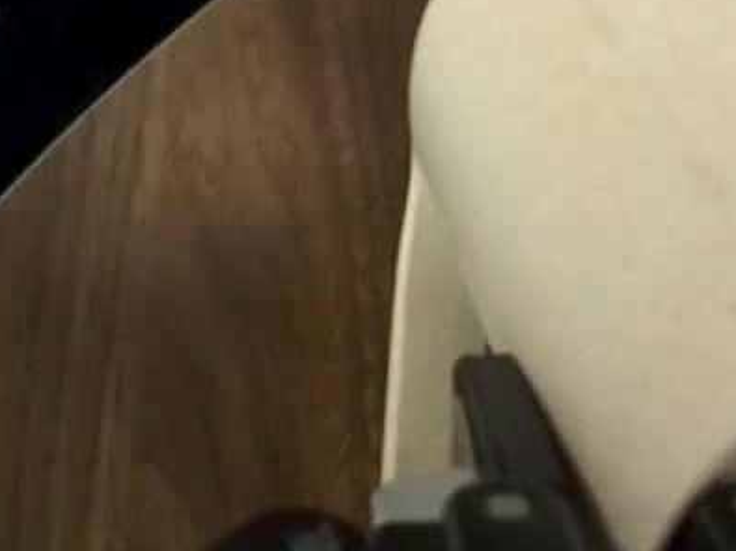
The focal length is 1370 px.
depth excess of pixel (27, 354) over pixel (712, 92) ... 0.11 meters
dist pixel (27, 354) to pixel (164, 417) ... 0.03 meters
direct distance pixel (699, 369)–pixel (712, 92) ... 0.03 meters
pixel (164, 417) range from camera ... 0.26 meters
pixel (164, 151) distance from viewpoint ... 0.25 meters
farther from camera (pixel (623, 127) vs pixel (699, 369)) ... Pixel (623, 127)
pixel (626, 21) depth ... 0.16 meters
